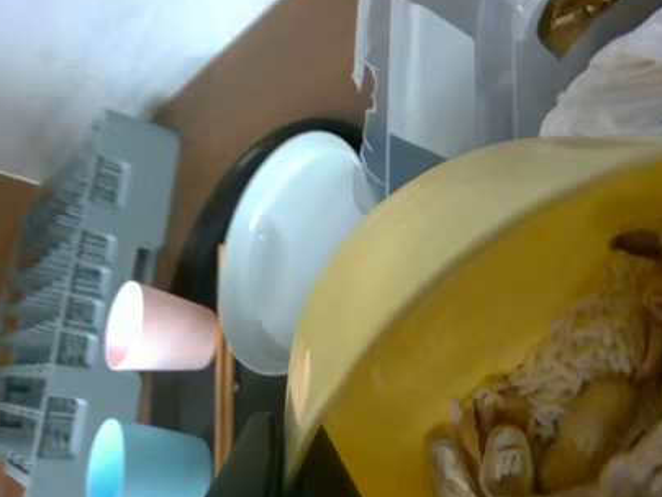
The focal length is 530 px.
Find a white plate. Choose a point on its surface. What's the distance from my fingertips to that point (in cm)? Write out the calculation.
Where the fingertips would meet: pixel (282, 442), depth: about 9.5 cm
White plate: pixel (305, 205), depth: about 42.7 cm
Ahead = object depth - fingertip depth = 42.7 - 9.5 = 33.2 cm
Right of the fingertips: about 1.8 cm
Down from the fingertips: about -6.7 cm
Distance = sqrt(ahead^2 + right^2 + down^2) = sqrt(33.2^2 + 1.8^2 + (-6.7)^2) = 33.9 cm
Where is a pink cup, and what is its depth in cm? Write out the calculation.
Location: (163, 330)
Opposite edges: (162, 291), (162, 369)
Size in pixels = 369 - 291 = 78 px
Real size: about 6.8 cm
Depth = focal length * real size / size in pixels = 530 * 6.8 / 78 = 46.2 cm
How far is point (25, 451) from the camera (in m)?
0.748
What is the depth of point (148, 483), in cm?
39.5
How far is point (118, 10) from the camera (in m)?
0.621
